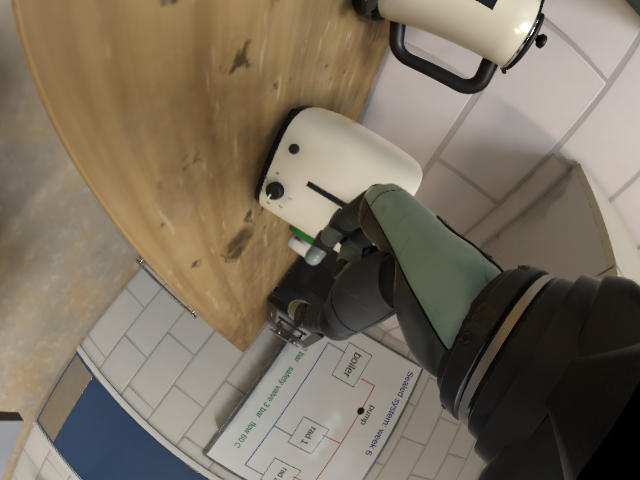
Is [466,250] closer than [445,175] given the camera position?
Yes

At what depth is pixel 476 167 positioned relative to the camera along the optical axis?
54.6 cm

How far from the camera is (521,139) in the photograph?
16.63 inches

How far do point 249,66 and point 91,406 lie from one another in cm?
194.0

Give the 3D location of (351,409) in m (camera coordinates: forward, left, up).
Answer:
(1.266, -0.186, -1.000)

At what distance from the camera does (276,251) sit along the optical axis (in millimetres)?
685

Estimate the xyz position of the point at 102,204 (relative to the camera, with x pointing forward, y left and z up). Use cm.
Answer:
(13.3, 15.4, 2.5)

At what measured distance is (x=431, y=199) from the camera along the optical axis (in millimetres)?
699

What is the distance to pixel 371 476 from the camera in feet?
3.476

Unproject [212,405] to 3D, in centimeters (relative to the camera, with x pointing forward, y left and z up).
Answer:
(113.4, 60.5, -93.1)

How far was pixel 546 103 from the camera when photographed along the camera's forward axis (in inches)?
12.93

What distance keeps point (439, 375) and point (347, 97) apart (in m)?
0.503

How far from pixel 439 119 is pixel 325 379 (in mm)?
1396

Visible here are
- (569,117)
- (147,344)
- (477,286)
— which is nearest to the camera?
(477,286)

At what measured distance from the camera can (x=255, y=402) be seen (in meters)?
1.189

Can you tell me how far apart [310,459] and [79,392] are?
1519 millimetres

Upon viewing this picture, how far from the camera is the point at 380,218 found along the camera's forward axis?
11.4 centimetres

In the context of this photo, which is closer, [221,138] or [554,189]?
[221,138]

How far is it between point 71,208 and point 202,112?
1130 millimetres

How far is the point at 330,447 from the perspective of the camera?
3.692ft

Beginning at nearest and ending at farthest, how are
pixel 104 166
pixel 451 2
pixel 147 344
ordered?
pixel 104 166
pixel 451 2
pixel 147 344

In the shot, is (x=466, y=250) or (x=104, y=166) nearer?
(x=466, y=250)

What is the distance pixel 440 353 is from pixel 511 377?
0.088 ft
